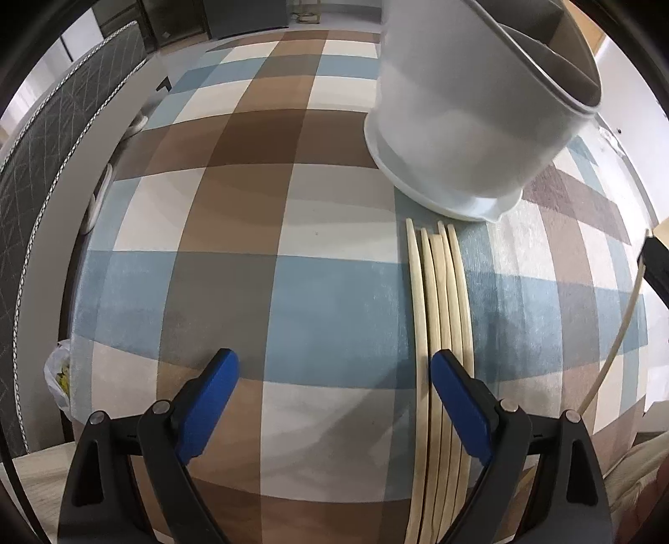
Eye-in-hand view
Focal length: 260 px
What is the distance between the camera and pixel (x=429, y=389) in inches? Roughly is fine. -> 4 in
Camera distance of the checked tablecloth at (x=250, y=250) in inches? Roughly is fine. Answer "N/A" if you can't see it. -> 5 in
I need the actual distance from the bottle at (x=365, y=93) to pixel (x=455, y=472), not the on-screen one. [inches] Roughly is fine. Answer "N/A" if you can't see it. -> N/A
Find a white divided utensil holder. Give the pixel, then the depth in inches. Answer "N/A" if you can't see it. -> (x=472, y=112), 3 in
